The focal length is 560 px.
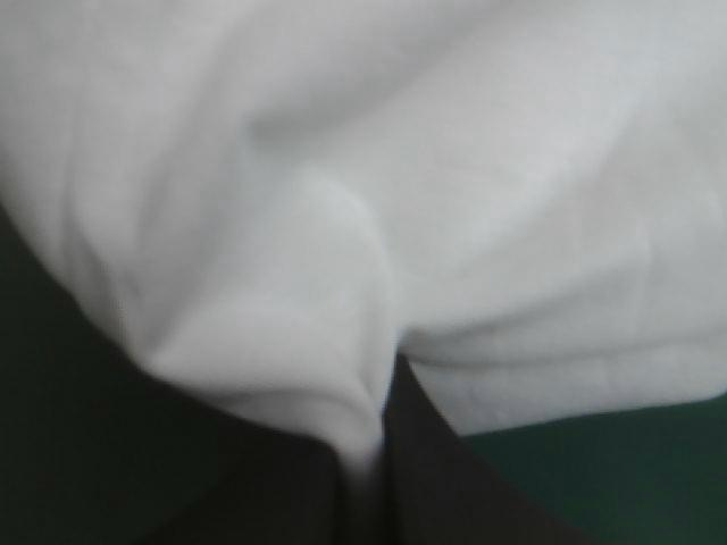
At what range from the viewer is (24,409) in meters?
0.117

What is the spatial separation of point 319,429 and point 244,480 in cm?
1.6

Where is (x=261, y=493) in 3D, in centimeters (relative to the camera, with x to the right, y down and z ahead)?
(-1.2, 3.0, 6.8)

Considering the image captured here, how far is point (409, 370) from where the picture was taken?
0.348 ft

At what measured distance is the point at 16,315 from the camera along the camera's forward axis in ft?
0.364

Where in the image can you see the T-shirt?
[398, 170]

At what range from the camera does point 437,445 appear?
0.081 metres

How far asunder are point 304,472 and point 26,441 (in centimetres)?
7.8

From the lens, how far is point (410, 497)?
0.222ft

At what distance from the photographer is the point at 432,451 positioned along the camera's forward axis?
7.9cm

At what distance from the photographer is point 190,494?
126 millimetres

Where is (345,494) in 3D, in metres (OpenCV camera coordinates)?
(-0.002, 0.040, 0.090)

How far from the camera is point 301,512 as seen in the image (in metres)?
0.064
